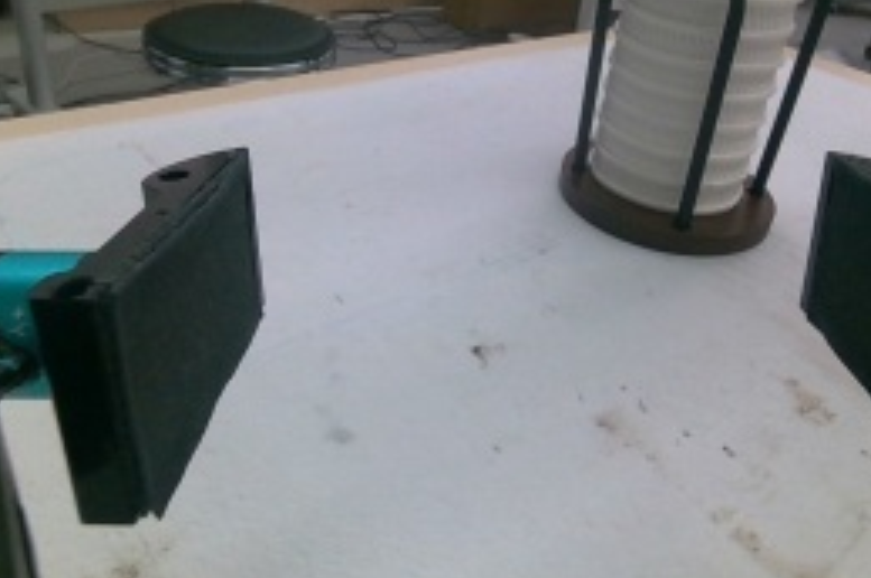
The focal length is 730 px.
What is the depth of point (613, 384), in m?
0.253
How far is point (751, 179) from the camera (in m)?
0.384
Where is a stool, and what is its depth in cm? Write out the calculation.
Location: (213, 42)
Edges: (142, 43), (334, 43)
Size in the image = 334 − 142 = 192 px
Real size ≈ 30.3 cm
Distance from the camera = focal length × real size ÷ size in the image = 730 × 30.3 ÷ 192 = 115.2 cm
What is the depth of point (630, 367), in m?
0.261
